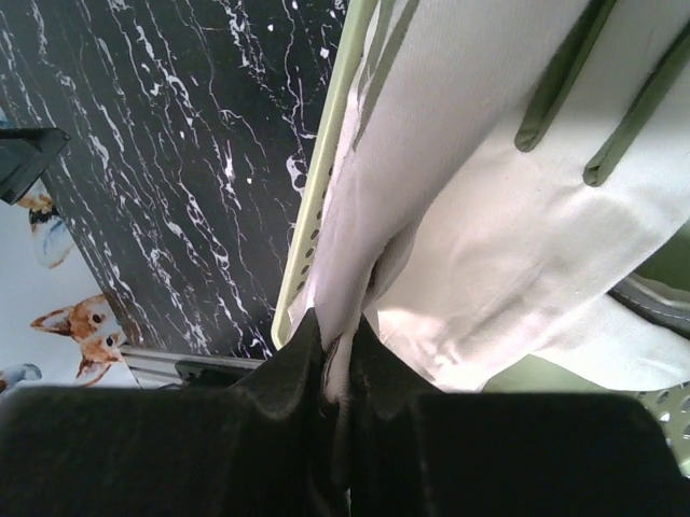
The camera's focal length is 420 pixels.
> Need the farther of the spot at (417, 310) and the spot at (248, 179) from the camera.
the spot at (248, 179)
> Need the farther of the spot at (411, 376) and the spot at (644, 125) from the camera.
the spot at (644, 125)
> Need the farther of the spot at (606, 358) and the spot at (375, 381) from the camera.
the spot at (606, 358)
